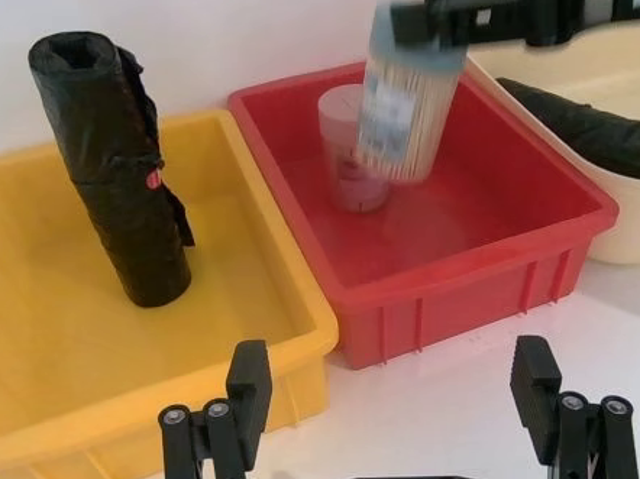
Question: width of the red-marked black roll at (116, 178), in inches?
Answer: 2.0 inches.

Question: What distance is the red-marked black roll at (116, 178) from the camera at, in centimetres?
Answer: 30.8 centimetres.

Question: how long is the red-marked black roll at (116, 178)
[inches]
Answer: 6.6 inches.

